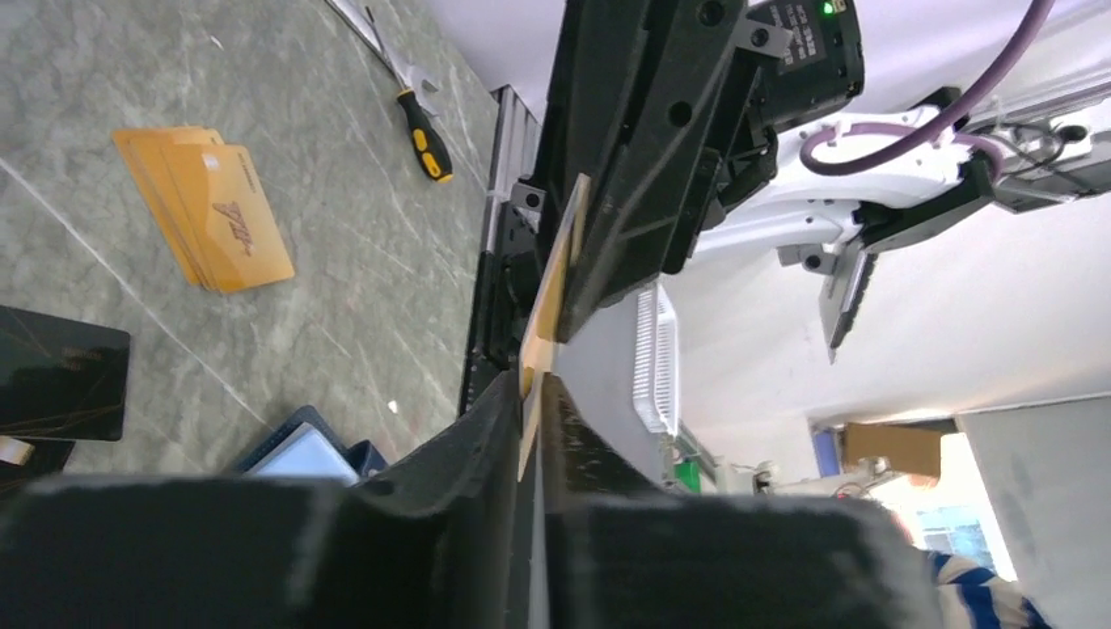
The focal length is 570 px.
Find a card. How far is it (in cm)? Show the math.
Pixel: (241, 248)
Opposite edges: (201, 145), (255, 286)
Span in pixels = sqrt((255 - 201)^2 + (286 - 145)^2) = 151 px
Actual span ≈ 8.5 cm
Distance from the camera = focal length * actual span / span in pixels = 570 * 8.5 / 151 = 32.1 cm
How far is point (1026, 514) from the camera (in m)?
2.188
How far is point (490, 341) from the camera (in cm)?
53.8
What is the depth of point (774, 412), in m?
2.283
